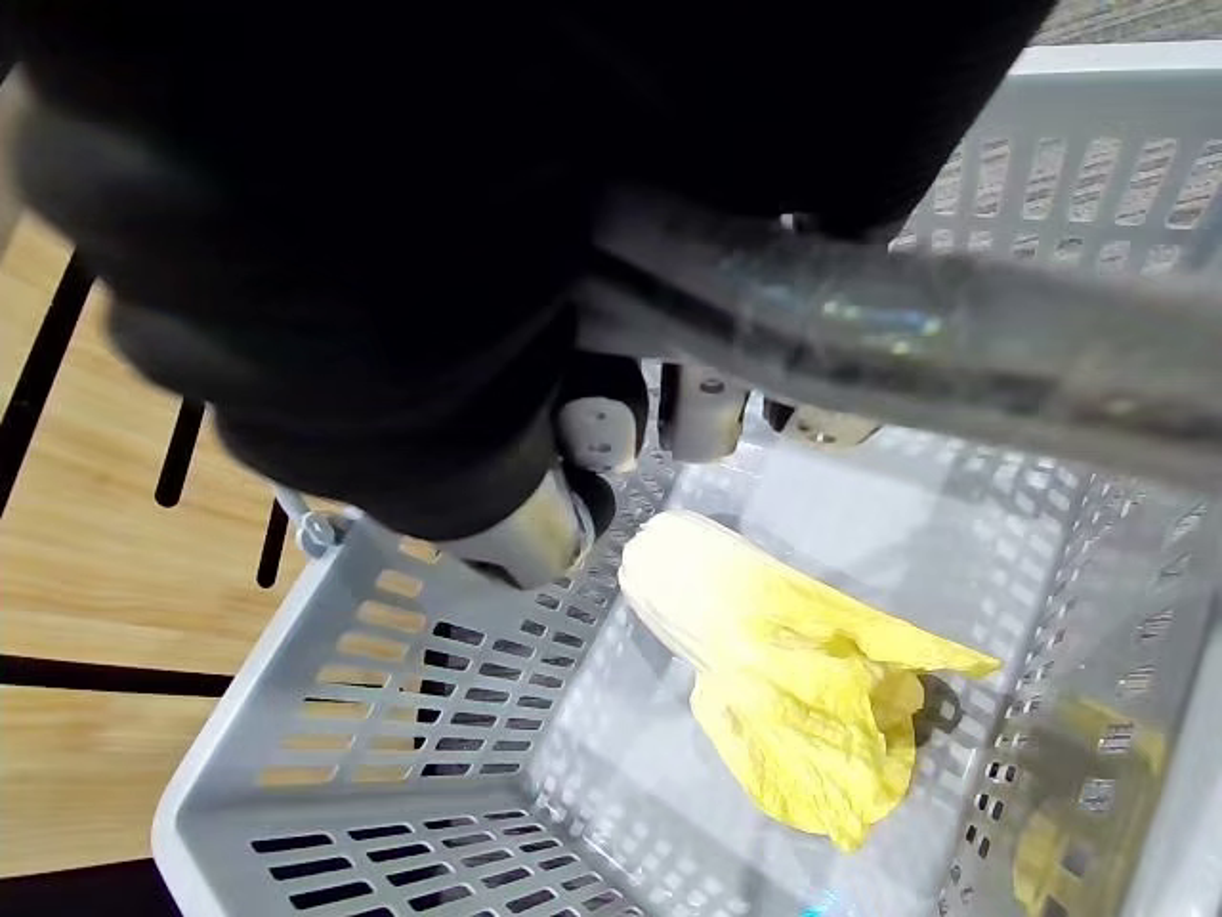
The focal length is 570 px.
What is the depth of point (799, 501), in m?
0.328
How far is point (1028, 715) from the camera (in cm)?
21.3
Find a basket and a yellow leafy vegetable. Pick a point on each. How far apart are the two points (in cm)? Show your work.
Basket: at (434, 744), depth ≈ 28.5 cm
Yellow leafy vegetable: at (778, 698), depth ≈ 26.4 cm
Difference in the image plane ≈ 16.7 cm
Depth difference = 28.5 - 26.4 = 2.1 cm
Straight-line distance = sqrt(difference in the image plane^2 + depth difference^2) = sqrt(16.7^2 + 2.1^2) = 16.8 cm
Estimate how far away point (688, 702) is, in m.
0.305
